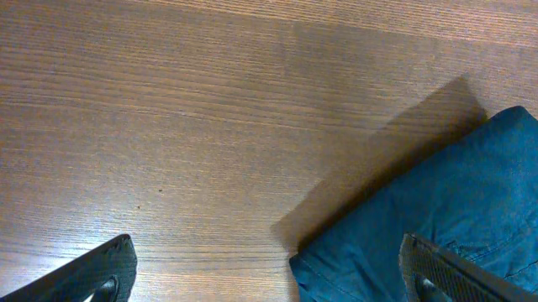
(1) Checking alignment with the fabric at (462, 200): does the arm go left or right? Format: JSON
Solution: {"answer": "right"}
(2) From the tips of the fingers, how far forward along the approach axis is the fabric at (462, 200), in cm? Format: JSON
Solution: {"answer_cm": 13.8}
